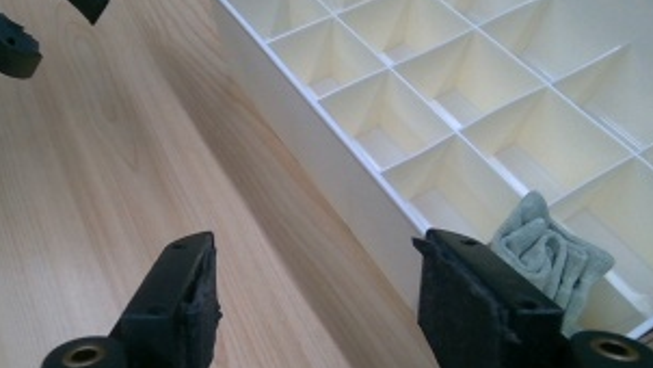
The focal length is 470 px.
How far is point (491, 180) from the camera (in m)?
0.233
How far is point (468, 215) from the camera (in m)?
0.264
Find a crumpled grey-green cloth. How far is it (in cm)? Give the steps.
Pixel: (548, 256)
Edge pixels: (505, 222), (588, 295)
Span in pixels = √((588 − 505)² + (295 − 222)²) = 111 px
Physical span ≈ 4.4 cm
Distance from the camera = focal length × physical span ÷ span in pixels = 470 × 4.4 ÷ 111 = 18.6 cm
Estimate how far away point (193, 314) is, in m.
0.078
